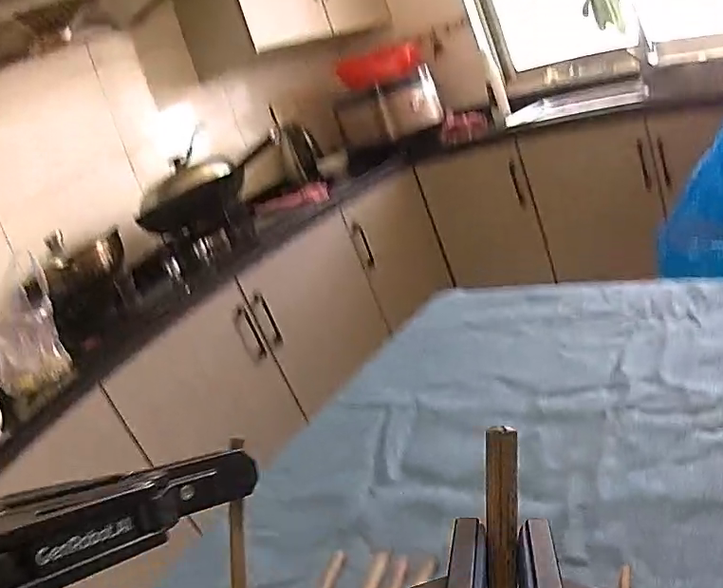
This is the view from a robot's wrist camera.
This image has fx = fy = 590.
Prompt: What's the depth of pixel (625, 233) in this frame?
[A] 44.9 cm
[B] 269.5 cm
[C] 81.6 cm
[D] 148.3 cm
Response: D

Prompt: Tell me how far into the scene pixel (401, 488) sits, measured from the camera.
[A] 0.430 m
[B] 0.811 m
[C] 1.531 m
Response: A

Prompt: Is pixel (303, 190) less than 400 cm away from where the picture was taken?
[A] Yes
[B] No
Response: A

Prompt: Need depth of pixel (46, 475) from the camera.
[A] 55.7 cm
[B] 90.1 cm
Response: B

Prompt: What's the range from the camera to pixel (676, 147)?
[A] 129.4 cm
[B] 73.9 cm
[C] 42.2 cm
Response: A

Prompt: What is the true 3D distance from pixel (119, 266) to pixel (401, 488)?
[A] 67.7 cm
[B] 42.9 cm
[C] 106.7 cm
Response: C

